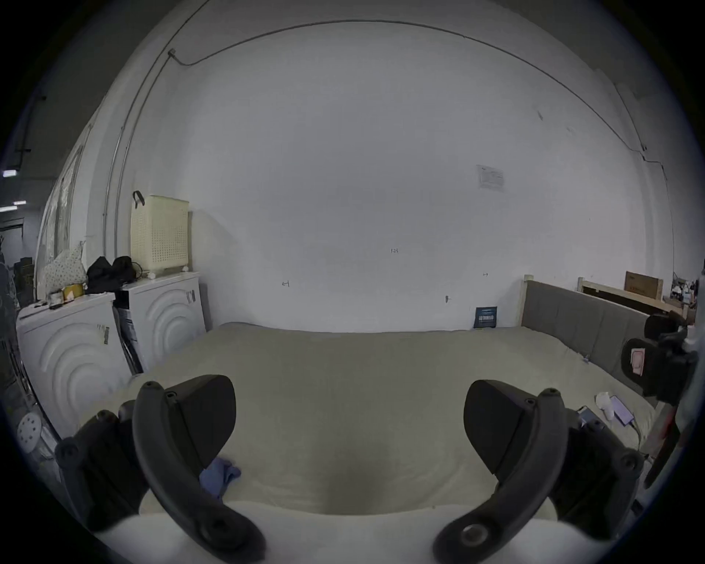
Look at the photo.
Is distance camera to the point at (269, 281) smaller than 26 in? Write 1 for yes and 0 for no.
0

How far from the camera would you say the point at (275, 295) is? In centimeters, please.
122.5 cm

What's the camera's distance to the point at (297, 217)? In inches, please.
45.2 in

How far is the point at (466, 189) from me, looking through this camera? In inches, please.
42.6 in

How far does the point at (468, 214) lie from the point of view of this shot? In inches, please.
43.6 in

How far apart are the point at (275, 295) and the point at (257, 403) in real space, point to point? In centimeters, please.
77.4 cm

